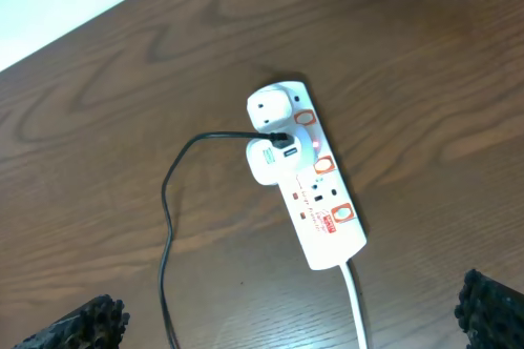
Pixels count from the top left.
Input: I need the distance from the fingertips to the white adapter at (271, 159). Answer in centimetres.
Output: about 25.3 centimeters
